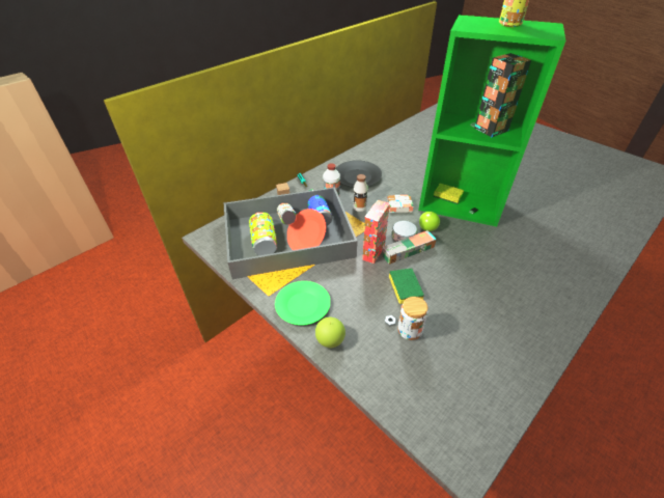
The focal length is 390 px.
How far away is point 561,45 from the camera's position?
97.9cm

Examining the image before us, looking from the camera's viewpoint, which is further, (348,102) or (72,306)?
(72,306)

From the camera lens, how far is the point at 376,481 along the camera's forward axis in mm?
1587

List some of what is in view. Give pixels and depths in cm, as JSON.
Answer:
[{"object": "box", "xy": [376, 230], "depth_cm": 116.7}, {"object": "plate", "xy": [306, 229], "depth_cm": 132.0}, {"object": "can", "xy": [321, 208], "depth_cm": 134.3}, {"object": "jar", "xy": [263, 233], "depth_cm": 124.7}]

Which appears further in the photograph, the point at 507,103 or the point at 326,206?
the point at 326,206

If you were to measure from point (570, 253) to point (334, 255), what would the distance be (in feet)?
2.535

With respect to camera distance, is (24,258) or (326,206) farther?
(24,258)

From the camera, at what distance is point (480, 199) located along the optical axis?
58.32 inches

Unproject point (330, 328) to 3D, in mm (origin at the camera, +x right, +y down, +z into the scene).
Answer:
(-4, 202, 1000)

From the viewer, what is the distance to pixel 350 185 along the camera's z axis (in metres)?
1.548

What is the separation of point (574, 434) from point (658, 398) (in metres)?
0.484

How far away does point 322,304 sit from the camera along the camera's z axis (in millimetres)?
1134

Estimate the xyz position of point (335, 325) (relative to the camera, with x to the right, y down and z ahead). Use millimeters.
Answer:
(9, 195, 1008)

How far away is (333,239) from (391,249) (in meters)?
0.209

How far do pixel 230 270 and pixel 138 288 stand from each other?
143.1 centimetres

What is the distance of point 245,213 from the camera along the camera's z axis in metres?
1.421

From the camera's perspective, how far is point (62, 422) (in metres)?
1.769

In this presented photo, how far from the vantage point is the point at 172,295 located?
2.299m
